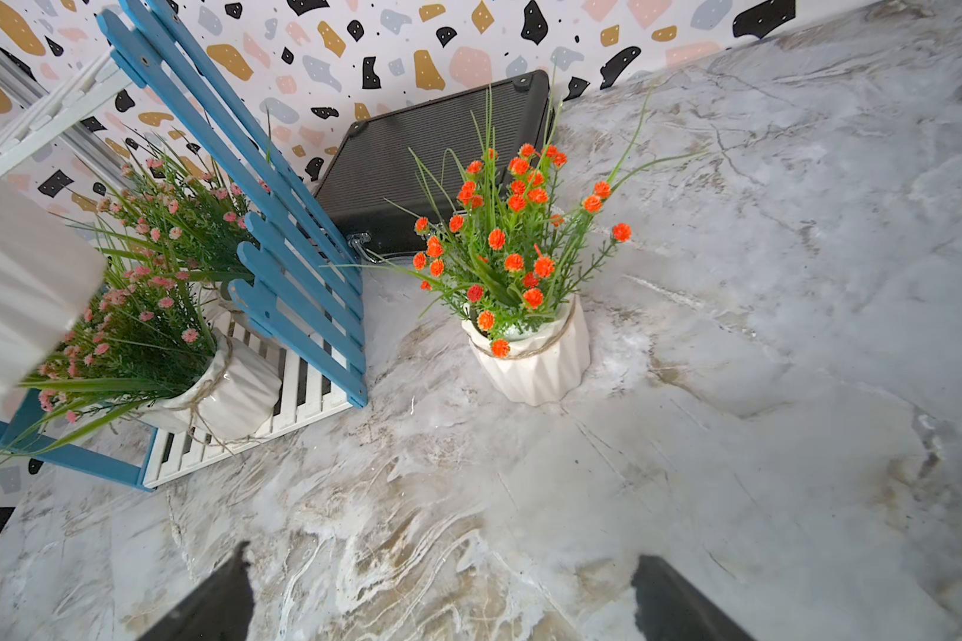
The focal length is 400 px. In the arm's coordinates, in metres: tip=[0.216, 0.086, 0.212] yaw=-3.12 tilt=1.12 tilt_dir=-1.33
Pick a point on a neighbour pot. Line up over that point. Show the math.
Neighbour pot: at (545, 363)
Going straight down, the gripper lands at: (578, 625)
Offset right in the image ≈ 0.011 m (measured in the arm's xy plane; from this camera angle, the point appears left of the landing spot)
Offset up in the image ≈ 0.143 m
Image right, in the arm's axes = (cos(yaw), sin(yaw)) = (cos(-3.12), sin(-3.12)) = (-1.000, -0.022)
Image up, in the arm's axes = (-sin(yaw), cos(yaw)) = (0.022, -1.000)
Move = offset right × image right + offset up × image up = 0.011 × (-1.000, -0.022) + 0.143 × (0.022, -1.000) = (-0.008, -0.143) m
Target = tip + move = (0.216, 0.086) + (-0.008, -0.143) = (0.208, -0.057) m
Distance to move = √((-0.008)² + (-0.143)²) = 0.143 m
Lined up to begin with (within 0.02 m)? 0.143 ≥ 0.02, so no
